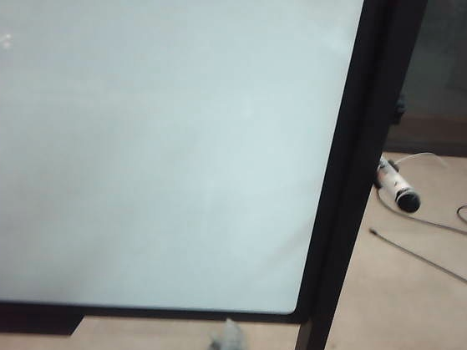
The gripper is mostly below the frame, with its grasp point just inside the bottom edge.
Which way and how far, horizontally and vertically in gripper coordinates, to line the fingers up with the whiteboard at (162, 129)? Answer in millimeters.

left: 67, down: 22

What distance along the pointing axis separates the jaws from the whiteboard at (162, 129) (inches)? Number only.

8.1

